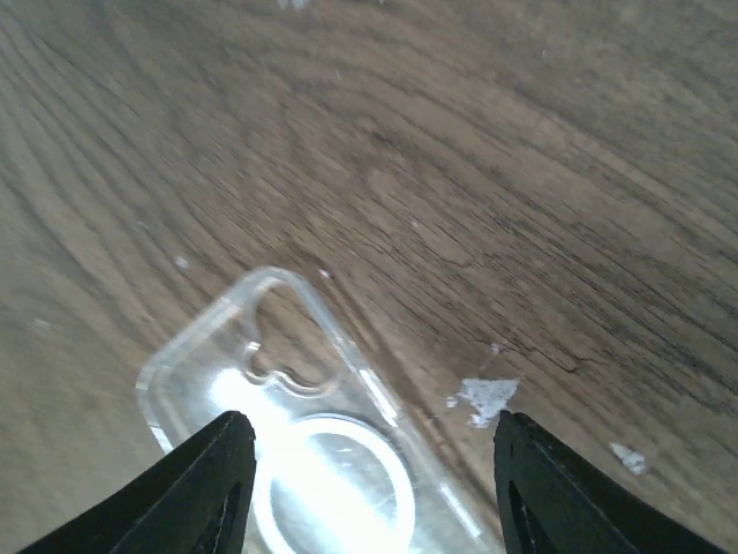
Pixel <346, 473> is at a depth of 6 in.
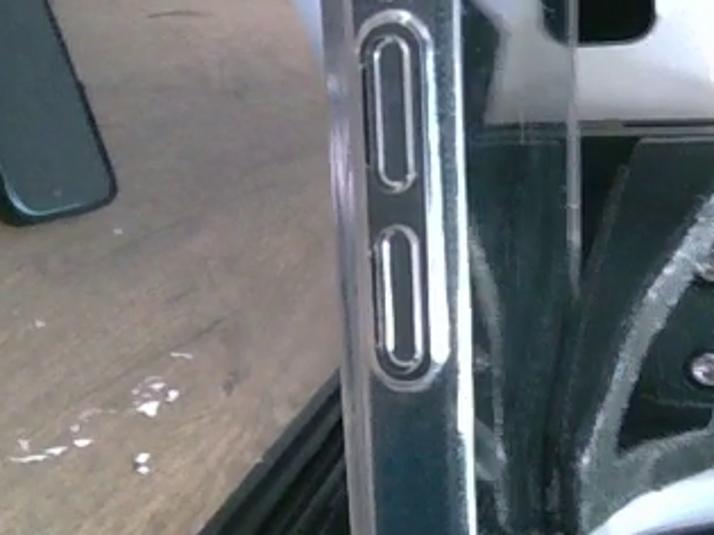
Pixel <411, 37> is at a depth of 3 in.
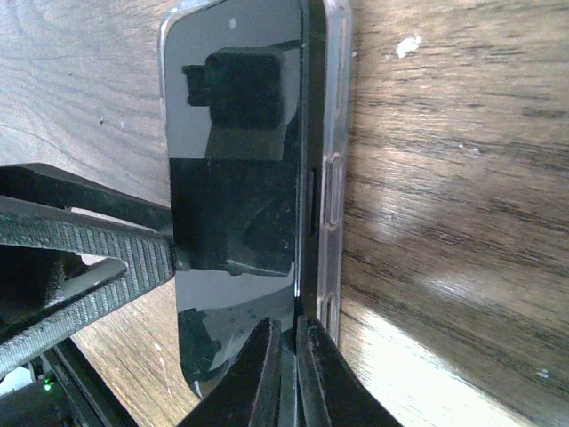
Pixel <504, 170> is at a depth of 3 in.
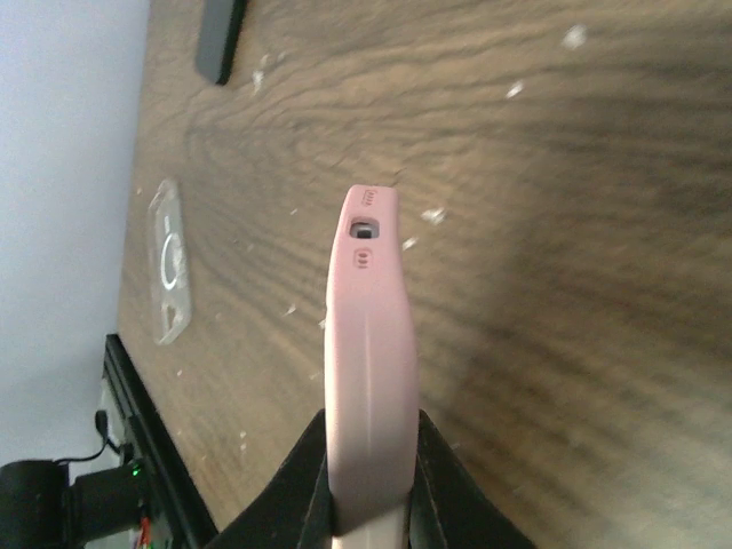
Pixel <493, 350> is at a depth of 6 in.
